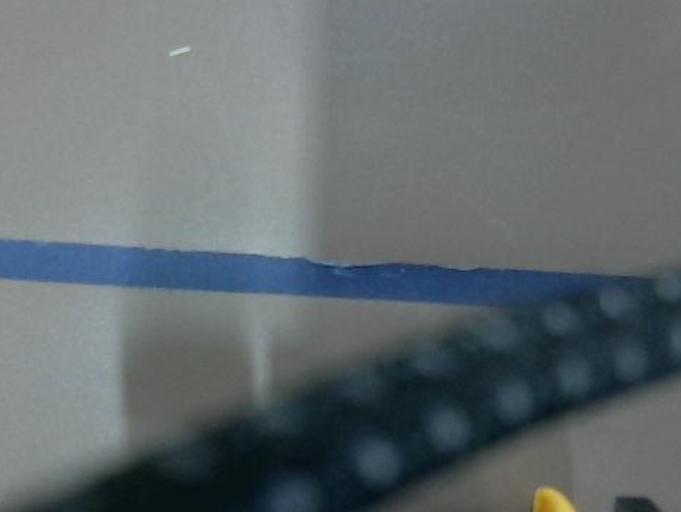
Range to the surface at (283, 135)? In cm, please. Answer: 17.2 centimeters
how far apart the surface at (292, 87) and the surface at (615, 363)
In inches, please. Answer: 4.4 inches
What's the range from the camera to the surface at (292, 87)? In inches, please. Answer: 6.7 inches
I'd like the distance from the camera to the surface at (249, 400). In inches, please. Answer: 7.0 inches
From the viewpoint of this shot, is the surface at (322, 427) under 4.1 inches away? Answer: nope
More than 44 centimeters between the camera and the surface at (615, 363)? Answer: nope
